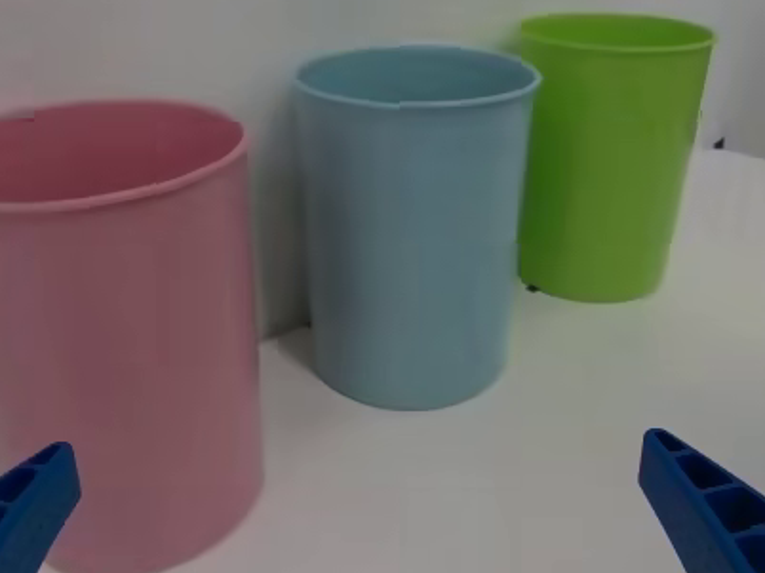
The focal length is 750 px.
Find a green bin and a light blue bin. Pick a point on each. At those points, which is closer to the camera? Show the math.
Green bin: at (609, 149), depth ≈ 60.2 cm
Light blue bin: at (411, 219), depth ≈ 46.5 cm
Compare the depths: 46.5 < 60.2
Closer to the camera: light blue bin
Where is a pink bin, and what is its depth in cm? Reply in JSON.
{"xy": [92, 337], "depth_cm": 33.8}
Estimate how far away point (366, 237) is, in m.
0.478
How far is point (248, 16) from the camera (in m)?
0.509
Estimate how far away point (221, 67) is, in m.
0.511
